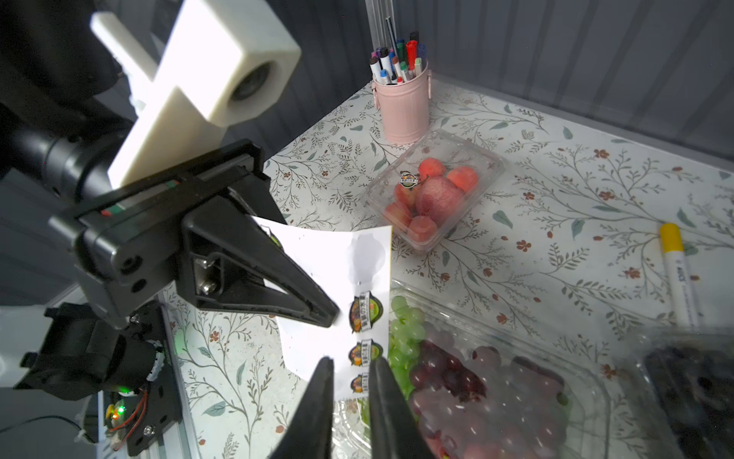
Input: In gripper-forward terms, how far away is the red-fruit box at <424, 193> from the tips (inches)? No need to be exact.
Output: 10 inches
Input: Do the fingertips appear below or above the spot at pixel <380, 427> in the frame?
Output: above
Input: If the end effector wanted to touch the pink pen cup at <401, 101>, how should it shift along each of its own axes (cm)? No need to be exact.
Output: right 8 centimetres / up 7 centimetres / forward 43 centimetres
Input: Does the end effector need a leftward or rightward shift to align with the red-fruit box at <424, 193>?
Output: right
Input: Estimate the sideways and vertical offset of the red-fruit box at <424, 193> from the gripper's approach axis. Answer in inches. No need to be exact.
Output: right 3 inches / down 1 inch
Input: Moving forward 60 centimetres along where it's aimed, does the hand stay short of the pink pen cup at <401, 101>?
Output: no
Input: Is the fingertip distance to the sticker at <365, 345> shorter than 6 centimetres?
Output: yes
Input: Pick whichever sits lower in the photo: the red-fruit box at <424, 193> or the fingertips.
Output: the fingertips
